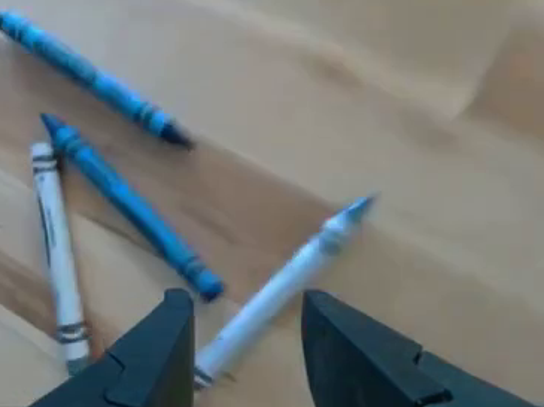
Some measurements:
(1) After spinning the image a half circle, would the blue-tipped crayon at (x=69, y=143) lie left or right of centre?
[A] left
[B] right
Solution: B
(2) To crop away whatever lies beyond the white crayon at (x=245, y=328), on the side opposite the blue-tipped crayon at (x=69, y=143), which edge of the image would you trim, right or left?
[A] left
[B] right
Solution: B
(3) If the white crayon at (x=245, y=328) is to end up where the grey-blue crayon at (x=15, y=26) is now, must it go left or right in the camera view?
[A] right
[B] left
Solution: B
